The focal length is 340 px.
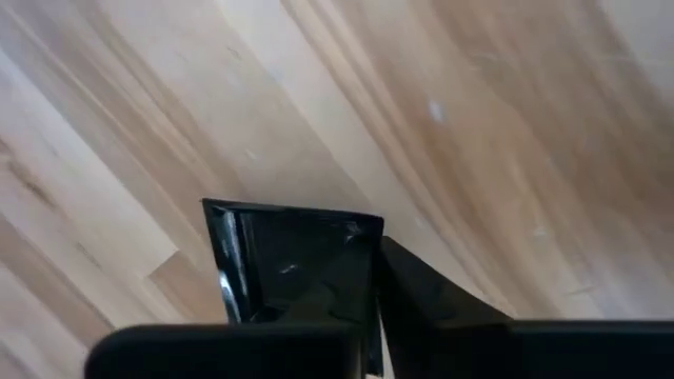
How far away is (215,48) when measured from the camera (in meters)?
0.11

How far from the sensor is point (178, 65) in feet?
0.37

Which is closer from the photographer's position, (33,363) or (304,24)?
(304,24)

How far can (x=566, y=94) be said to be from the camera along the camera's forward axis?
0.282ft

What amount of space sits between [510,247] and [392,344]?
5.1 centimetres

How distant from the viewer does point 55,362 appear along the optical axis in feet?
0.74

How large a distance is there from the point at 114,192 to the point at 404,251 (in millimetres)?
127

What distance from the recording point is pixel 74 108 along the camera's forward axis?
13.2 centimetres

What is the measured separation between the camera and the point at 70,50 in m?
0.12

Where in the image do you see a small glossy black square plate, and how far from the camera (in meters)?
(295, 262), 0.124 meters

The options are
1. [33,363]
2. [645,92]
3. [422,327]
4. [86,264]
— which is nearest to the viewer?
[422,327]

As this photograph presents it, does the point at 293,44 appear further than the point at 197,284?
No

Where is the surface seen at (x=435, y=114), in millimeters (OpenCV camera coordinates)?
(26, -21, 97)

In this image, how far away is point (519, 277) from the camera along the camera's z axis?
0.361 feet

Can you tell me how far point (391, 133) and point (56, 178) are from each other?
15.2cm

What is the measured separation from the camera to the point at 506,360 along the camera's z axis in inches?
1.42

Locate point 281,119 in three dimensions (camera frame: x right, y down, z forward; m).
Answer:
(-0.020, -0.023, 0.110)

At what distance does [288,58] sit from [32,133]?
0.407 ft
